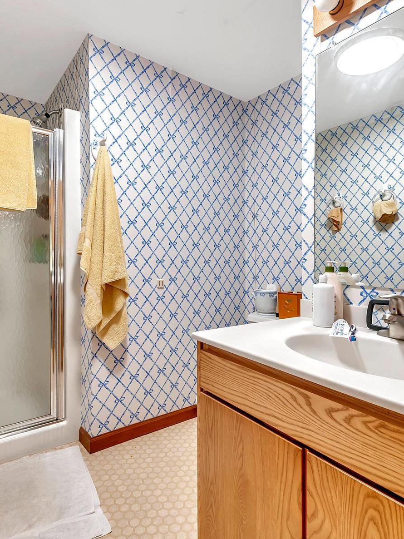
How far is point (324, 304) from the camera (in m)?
0.991
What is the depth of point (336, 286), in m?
1.039
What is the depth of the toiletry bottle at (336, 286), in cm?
107.0
